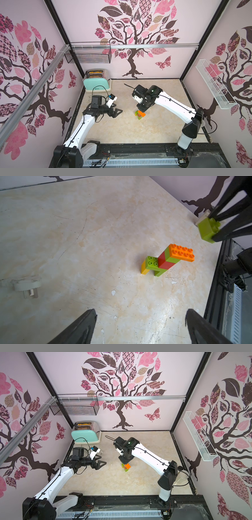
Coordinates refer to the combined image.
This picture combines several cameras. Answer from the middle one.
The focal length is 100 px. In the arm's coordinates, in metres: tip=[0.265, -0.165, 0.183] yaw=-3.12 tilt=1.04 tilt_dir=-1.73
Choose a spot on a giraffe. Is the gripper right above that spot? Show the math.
Giraffe: pixel (163, 262)
Spot straight below the gripper: (118, 319)
Error right in the image ≈ 0.094 m
Error up in the image ≈ 0.121 m
Image right, in the arm's axes = (cos(yaw), sin(yaw)) = (cos(-3.12), sin(-3.12)) = (-1.000, -0.022)
Image up, in the arm's axes = (-sin(yaw), cos(yaw)) = (0.022, -1.000)
Move = error right × image right + error up × image up = 0.094 × (-1.000, -0.022) + 0.121 × (0.022, -1.000) = (-0.091, -0.123) m
New position = tip + move = (0.265, -0.165) + (-0.091, -0.123) = (0.174, -0.288) m
Length of the move = √((-0.091)² + (-0.123)²) = 0.153 m
Lined up (within 0.02 m)? 0.153 ≥ 0.02, so no
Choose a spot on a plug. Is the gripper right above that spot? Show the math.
Plug: pixel (26, 284)
Spot straight below the gripper: (118, 319)
Error right in the image ≈ -0.185 m
Error up in the image ≈ 0.054 m
Image right, in the arm's axes = (cos(yaw), sin(yaw)) = (cos(-3.12), sin(-3.12)) = (-1.000, -0.022)
Image up, in the arm's axes = (-sin(yaw), cos(yaw)) = (0.022, -1.000)
Move = error right × image right + error up × image up = -0.185 × (-1.000, -0.022) + 0.054 × (0.022, -1.000) = (0.186, -0.050) m
New position = tip + move = (0.265, -0.165) + (0.186, -0.050) = (0.451, -0.215) m
Length of the move = √(0.186² + (-0.050)²) = 0.193 m
Lined up (within 0.02 m)? 0.193 ≥ 0.02, so no
